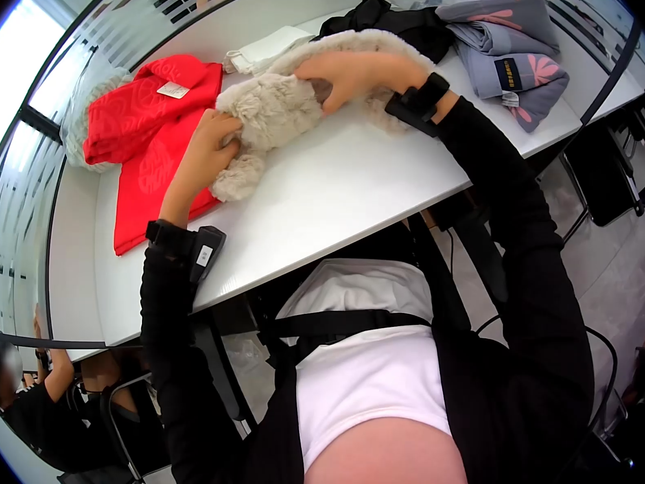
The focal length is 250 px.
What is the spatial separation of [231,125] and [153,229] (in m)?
0.15

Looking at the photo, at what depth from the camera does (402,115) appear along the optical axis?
251mm

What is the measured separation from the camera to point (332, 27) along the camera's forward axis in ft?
1.00

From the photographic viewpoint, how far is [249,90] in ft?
0.80

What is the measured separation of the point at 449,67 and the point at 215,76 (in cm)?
40.1

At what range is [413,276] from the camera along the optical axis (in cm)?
38.2

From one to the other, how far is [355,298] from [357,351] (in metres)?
0.08

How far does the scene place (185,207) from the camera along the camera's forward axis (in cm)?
25.4

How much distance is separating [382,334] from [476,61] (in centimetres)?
41.0

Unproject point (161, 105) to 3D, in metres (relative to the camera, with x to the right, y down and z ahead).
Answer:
(-0.284, -0.240, 0.325)

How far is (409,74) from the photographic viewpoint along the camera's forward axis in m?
0.19

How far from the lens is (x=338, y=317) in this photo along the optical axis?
32.1 cm

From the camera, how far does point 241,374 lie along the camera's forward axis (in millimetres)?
930

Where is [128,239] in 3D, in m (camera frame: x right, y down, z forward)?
(-0.335, -0.003, 0.336)

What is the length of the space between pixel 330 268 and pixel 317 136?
0.19 metres

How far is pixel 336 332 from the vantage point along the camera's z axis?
308 mm

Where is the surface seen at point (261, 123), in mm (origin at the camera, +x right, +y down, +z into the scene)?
(-68, -134, 256)
